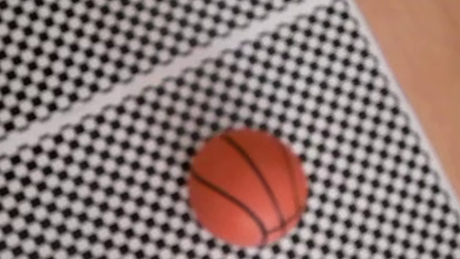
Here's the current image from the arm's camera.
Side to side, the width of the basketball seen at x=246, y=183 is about 6.1 cm.
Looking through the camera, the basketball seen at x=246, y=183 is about 20.2 cm away.
